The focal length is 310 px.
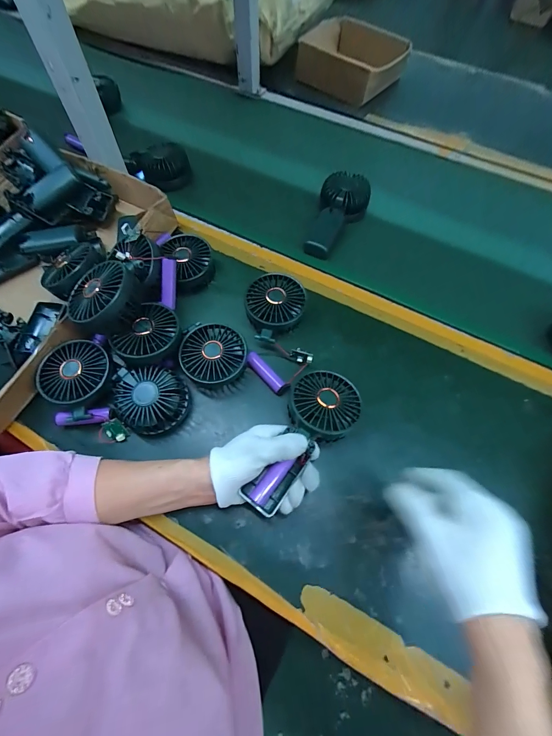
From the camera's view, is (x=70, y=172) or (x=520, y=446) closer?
(x=520, y=446)

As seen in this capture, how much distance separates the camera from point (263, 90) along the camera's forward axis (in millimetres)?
732

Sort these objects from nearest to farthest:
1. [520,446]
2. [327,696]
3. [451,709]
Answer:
1. [451,709]
2. [520,446]
3. [327,696]

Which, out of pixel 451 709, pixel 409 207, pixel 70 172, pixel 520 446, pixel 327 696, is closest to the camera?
pixel 451 709

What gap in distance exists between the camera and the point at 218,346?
1.311 ft

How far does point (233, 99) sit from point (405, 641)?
1.059m

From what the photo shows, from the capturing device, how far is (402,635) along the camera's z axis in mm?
319

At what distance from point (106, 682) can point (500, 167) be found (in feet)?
3.074

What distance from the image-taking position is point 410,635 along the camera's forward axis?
0.319 meters

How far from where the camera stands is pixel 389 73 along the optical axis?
73.8 centimetres

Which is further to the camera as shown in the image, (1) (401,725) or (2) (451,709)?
(1) (401,725)

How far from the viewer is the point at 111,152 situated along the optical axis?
20.72 inches

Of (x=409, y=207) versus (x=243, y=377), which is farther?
(x=409, y=207)

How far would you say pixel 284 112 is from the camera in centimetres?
75.4

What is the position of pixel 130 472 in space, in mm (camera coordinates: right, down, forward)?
(-159, 114, 331)

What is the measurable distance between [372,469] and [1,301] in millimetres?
600

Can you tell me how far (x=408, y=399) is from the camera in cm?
42.1

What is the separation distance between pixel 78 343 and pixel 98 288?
0.089 m

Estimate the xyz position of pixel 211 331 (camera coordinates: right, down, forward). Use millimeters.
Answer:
(-89, -49, 425)

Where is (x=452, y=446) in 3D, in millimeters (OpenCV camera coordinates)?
(225, 101, 401)

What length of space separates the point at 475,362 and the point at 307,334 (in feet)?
0.800

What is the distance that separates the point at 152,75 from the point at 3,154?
0.510 metres

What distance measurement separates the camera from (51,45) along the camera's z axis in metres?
0.380
